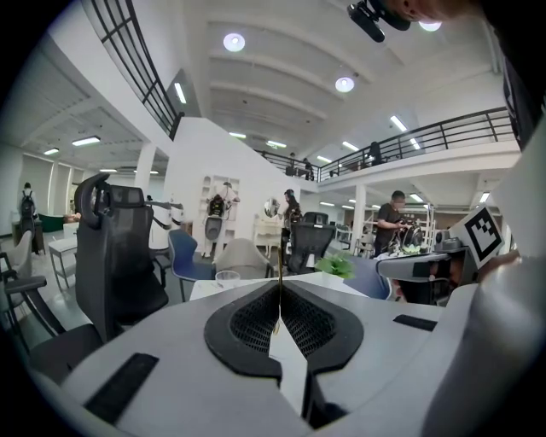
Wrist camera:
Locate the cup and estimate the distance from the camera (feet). x=228, y=278, 1.4 feet
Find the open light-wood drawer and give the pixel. Open light-wood drawer not visible
